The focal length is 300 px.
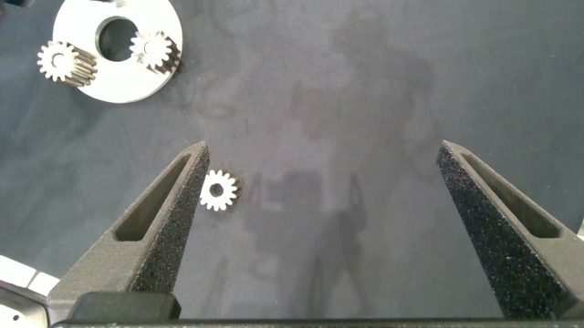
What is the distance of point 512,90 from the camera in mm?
325

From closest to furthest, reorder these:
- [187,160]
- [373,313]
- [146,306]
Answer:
1. [146,306]
2. [187,160]
3. [373,313]

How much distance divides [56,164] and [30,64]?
0.114 m

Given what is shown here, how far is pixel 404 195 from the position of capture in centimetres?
32.5

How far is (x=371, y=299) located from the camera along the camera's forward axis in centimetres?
32.4

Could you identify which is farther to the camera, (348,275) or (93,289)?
(348,275)

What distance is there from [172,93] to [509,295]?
333mm

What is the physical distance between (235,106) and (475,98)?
0.265 metres

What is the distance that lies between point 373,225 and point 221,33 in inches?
10.64

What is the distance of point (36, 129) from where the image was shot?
1.066 ft

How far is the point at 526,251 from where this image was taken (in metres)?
0.074

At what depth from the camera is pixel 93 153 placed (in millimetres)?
325

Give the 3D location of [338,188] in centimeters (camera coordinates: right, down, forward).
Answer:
(4.6, 2.6, 32.5)

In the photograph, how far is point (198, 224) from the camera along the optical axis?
0.325m

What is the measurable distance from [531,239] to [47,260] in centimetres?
42.7

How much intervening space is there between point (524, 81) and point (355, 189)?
0.729ft

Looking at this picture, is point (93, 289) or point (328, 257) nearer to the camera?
point (93, 289)

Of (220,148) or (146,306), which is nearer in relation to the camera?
(146,306)

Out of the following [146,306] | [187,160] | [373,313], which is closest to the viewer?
[146,306]

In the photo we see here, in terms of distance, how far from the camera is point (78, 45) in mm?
319

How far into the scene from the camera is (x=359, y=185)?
0.325 m

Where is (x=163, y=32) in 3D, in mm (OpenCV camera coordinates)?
(-132, -132, 293)

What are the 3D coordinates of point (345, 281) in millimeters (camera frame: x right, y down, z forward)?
(54, 129, 325)
